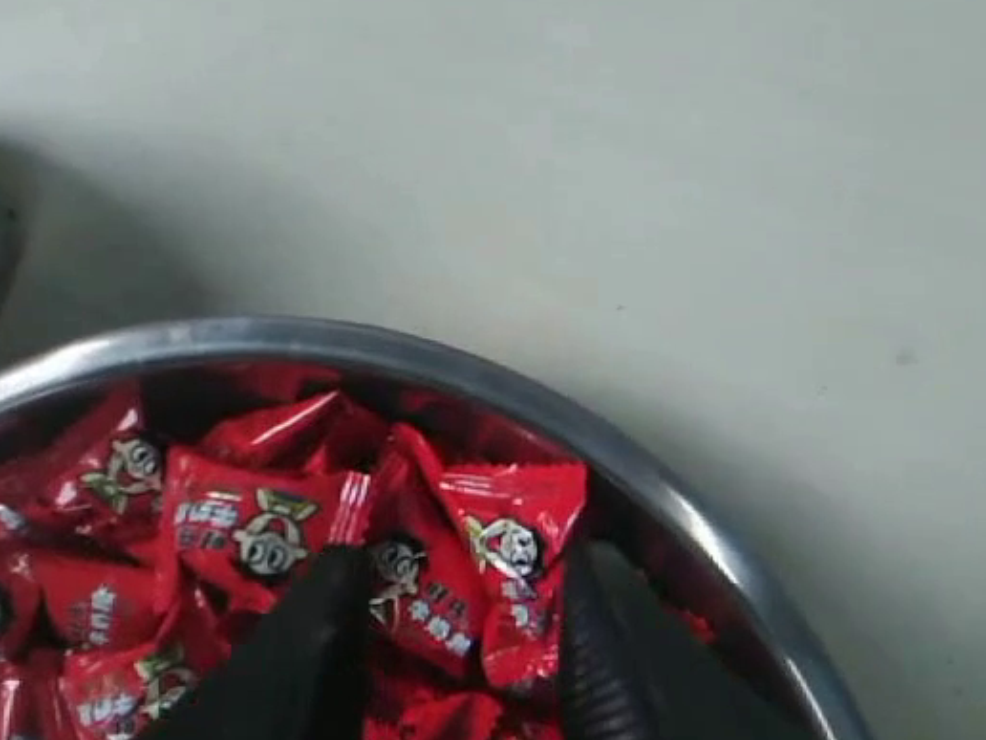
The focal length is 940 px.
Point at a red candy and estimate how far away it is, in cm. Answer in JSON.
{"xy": [243, 528], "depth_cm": 16.6}
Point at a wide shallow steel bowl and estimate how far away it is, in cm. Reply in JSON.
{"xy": [457, 394], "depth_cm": 17.2}
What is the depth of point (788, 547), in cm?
20.1
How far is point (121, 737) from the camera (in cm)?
17.2
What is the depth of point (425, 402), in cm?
17.9
